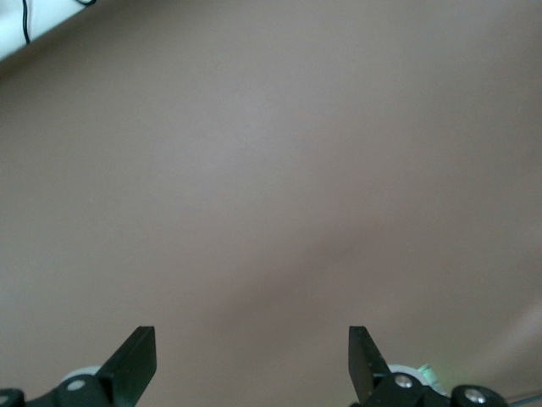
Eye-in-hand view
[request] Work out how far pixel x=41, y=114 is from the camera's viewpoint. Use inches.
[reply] 23.5
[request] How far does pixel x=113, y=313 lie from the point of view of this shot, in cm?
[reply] 63.3
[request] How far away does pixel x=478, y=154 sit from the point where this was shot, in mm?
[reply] 638
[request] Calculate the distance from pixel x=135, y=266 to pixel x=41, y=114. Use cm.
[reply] 32.8
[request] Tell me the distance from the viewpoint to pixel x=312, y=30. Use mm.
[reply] 605
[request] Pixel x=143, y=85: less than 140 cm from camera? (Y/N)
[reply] Y
